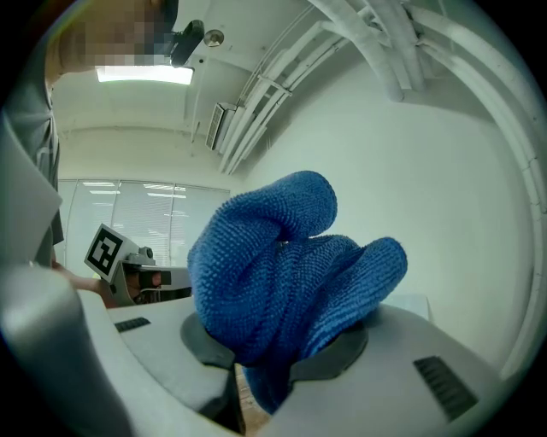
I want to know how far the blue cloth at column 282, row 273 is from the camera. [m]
About 0.06 meters from the camera.
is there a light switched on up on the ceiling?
yes, there is
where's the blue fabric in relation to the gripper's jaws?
it's between the two jaws, sticking up above them.
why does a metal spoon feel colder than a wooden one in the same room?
metal conducts heat away from your hand faster than wood does.
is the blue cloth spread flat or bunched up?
the blue cloth is bunched up.
